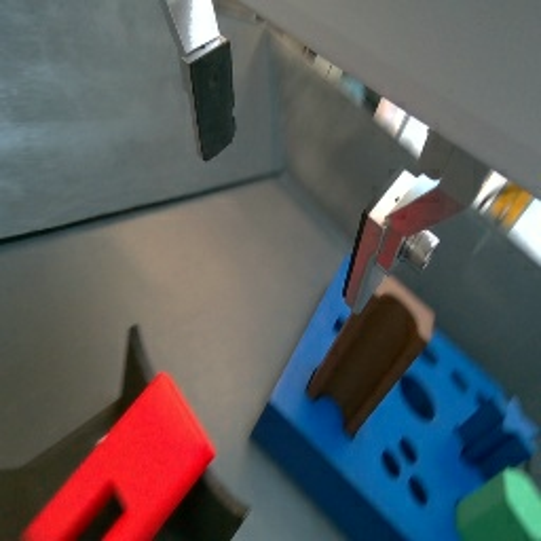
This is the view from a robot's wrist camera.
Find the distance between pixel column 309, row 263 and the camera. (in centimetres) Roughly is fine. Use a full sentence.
Pixel column 309, row 263 is at a depth of 49 centimetres.
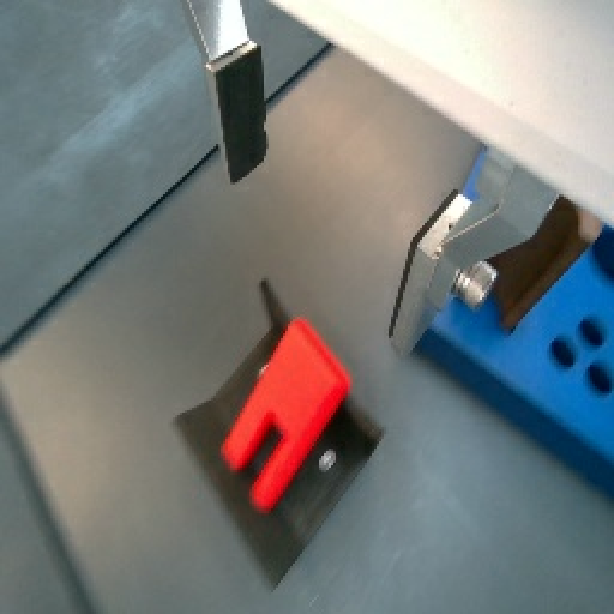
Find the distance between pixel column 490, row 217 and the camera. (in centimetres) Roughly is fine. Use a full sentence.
Pixel column 490, row 217 is at a depth of 10 centimetres.
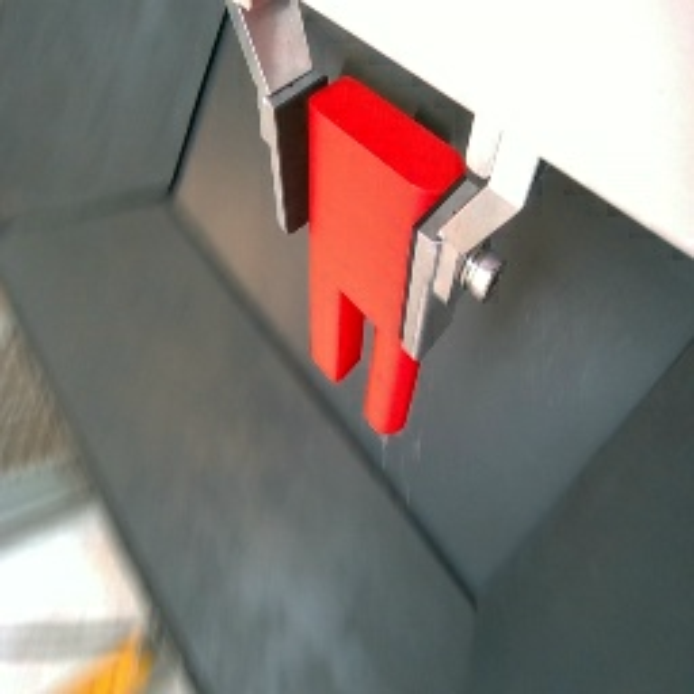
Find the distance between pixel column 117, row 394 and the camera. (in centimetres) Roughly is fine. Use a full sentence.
Pixel column 117, row 394 is at a depth of 44 centimetres.
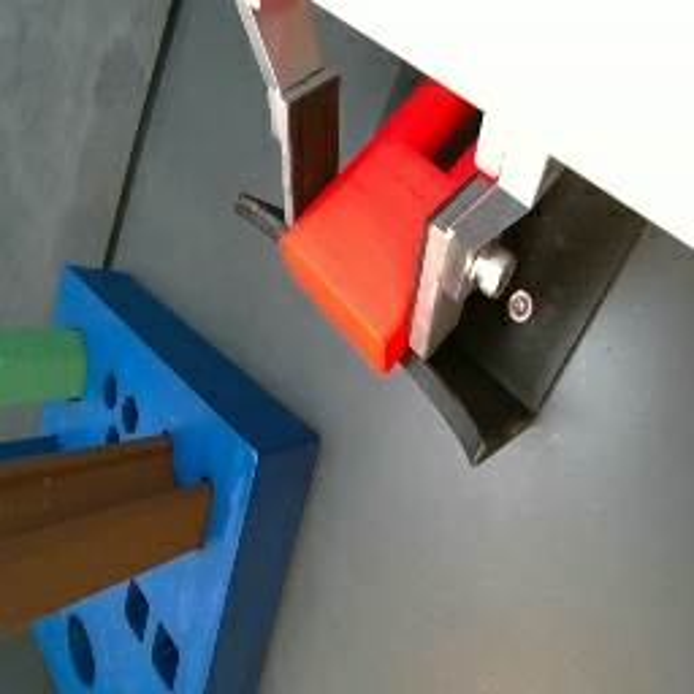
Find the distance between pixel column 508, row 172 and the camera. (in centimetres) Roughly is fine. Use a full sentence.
Pixel column 508, row 172 is at a depth of 10 centimetres.
